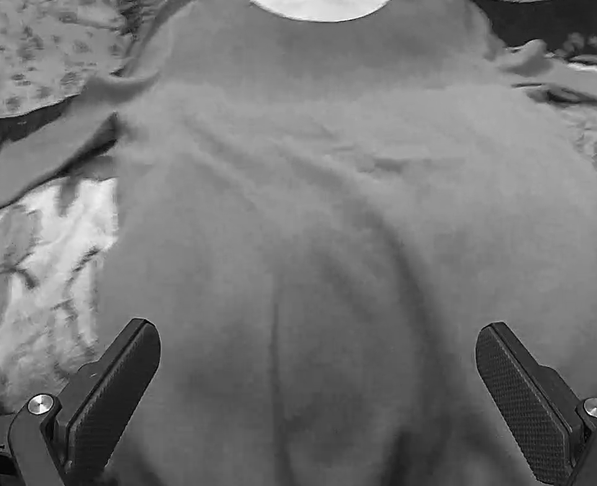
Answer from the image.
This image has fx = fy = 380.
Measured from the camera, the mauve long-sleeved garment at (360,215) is 229 mm away.
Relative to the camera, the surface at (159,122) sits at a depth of 280 mm.
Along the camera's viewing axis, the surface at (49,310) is 219 mm out.
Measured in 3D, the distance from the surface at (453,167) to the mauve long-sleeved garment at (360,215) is 80 mm.
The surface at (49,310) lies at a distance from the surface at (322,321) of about 184 mm.
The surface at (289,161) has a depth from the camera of 260 mm.
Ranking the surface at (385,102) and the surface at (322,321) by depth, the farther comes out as the surface at (385,102).
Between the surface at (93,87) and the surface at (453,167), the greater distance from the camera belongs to the surface at (93,87).
